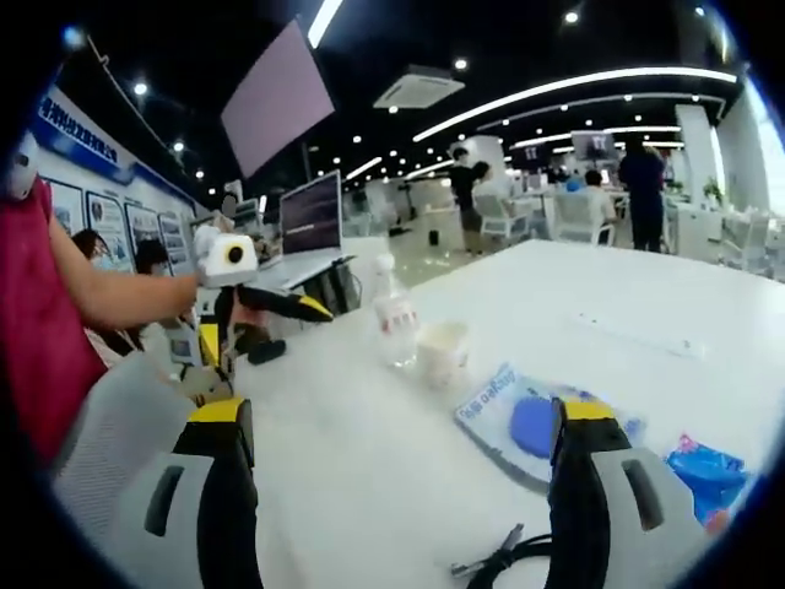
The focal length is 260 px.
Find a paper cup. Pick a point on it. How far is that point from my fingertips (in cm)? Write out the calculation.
Where the fingertips would meet: at (420, 395), depth: about 12.8 cm
Paper cup: at (443, 342), depth: about 30.9 cm
Forward = object depth - fingertip depth = 30.9 - 12.8 = 18.1 cm
Right of the fingertips: about 4.3 cm
Down from the fingertips: about 1.0 cm
Total distance = sqrt(forward^2 + right^2 + down^2) = sqrt(18.1^2 + 4.3^2 + 1.0^2) = 18.6 cm
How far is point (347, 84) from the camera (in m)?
2.484
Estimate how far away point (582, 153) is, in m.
2.181
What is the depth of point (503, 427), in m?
0.237
